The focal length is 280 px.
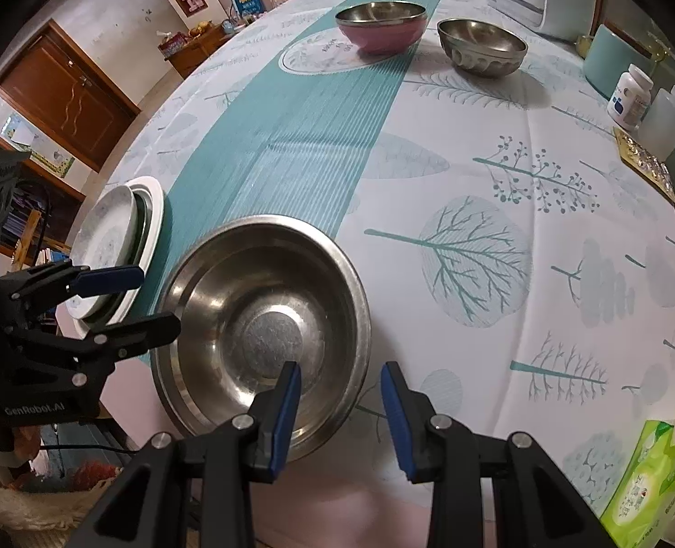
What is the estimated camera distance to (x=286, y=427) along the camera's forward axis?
8.0 centimetres

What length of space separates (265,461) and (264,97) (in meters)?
0.380

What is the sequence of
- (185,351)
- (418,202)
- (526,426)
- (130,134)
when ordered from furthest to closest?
(130,134), (418,202), (185,351), (526,426)

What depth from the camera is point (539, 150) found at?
0.193m

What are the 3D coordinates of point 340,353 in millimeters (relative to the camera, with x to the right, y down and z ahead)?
(2, 46, 158)

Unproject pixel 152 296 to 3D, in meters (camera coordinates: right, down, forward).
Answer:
(-0.187, 0.019, 0.236)

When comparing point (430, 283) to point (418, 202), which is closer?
point (430, 283)

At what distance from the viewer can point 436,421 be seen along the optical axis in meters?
0.073

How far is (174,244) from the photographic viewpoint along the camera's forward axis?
250 millimetres

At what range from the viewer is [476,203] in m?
0.190

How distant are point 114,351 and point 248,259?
108mm

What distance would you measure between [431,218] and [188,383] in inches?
8.27

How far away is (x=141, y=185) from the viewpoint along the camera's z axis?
0.284 meters

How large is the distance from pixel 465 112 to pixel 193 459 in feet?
1.057

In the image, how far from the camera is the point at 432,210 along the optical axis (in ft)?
0.645

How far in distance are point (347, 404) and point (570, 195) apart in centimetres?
24.5

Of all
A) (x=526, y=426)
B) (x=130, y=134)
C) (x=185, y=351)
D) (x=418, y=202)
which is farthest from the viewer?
(x=130, y=134)

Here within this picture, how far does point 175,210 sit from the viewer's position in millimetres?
268

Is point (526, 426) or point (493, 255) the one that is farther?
point (493, 255)

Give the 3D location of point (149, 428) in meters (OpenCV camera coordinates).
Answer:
(-0.183, 0.143, 0.191)

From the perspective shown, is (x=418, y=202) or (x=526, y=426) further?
(x=418, y=202)

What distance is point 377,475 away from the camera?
0.144 meters

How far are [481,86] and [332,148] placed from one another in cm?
19.8
